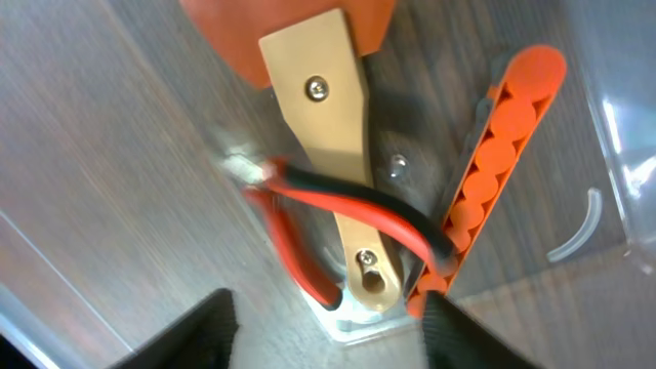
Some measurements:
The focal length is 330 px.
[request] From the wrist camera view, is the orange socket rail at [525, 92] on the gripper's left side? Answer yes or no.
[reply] No.
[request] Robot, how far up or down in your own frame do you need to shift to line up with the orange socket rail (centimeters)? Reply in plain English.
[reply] The up/down offset of the orange socket rail from the tool axis, in the tool frame, is 5 centimeters up.
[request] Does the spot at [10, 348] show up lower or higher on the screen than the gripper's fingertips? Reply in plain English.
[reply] In the photo, the spot at [10, 348] appears lower than the gripper's fingertips.
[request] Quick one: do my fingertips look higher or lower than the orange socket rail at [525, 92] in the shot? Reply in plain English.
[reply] The fingertips are lower in the shot.
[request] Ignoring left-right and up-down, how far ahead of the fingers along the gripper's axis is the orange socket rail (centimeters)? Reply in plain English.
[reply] The remaining forward travel before the fingers are even with the orange socket rail is 5 centimeters.
